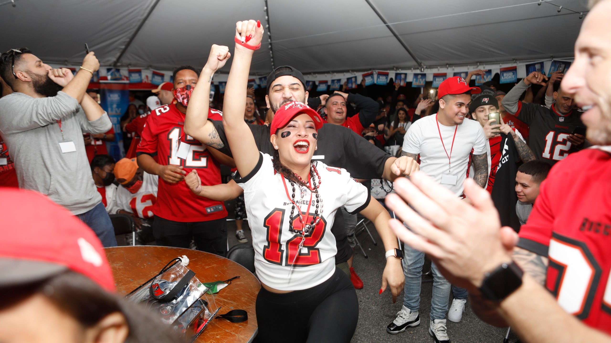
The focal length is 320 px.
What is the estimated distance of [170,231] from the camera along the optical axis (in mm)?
2791

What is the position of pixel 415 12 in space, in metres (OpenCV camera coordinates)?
(1.70, -2.46, 4.91)

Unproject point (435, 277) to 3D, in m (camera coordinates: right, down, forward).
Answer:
(1.12, 0.92, 2.73)

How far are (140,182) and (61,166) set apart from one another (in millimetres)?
1605

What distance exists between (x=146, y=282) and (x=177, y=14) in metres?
5.07

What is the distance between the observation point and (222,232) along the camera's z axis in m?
2.97

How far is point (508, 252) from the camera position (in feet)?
2.41

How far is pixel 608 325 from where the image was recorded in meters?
0.74

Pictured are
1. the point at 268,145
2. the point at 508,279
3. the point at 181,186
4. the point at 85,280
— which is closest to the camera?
the point at 85,280

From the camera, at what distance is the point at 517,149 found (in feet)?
9.80

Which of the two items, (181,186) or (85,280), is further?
(181,186)

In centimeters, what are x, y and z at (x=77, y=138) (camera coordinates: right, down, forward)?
(-189, -28, 264)

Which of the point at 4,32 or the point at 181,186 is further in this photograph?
the point at 4,32

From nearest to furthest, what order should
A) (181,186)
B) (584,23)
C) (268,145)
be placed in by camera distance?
(584,23)
(268,145)
(181,186)

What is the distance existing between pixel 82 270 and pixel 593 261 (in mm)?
1113

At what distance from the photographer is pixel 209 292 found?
183cm

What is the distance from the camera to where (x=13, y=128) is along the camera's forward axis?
2.35 meters

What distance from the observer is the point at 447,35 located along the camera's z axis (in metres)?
5.41

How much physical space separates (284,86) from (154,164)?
4.51 feet

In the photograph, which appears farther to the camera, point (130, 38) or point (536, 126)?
point (130, 38)

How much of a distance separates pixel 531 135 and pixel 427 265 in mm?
2031

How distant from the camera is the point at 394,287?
1535mm

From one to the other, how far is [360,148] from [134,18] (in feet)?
16.9
